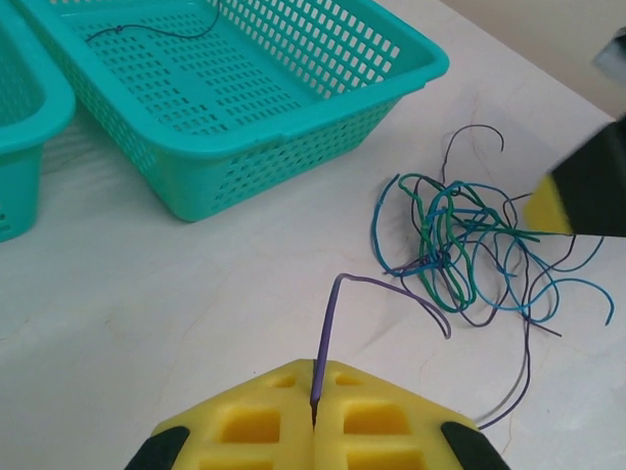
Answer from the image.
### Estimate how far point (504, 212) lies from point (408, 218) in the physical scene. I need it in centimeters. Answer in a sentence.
The estimated distance from point (504, 212) to point (408, 218) is 10.7 cm.

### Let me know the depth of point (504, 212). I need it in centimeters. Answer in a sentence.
From the viewpoint of this photo, point (504, 212) is 38.2 cm away.

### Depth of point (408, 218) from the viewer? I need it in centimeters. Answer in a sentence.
The distance from the camera to point (408, 218) is 34.6 cm.

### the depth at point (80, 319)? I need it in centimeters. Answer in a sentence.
Point (80, 319) lies at roughly 23.0 cm from the camera.

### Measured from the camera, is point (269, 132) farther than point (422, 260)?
No.

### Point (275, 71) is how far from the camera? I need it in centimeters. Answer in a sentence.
In this image, the depth of point (275, 71) is roughly 42.0 cm.

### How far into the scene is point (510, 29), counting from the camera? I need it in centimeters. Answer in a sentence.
The picture puts point (510, 29) at a depth of 68.8 cm.

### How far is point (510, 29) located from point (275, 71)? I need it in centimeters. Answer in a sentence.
Point (510, 29) and point (275, 71) sit about 50.1 cm from each other.

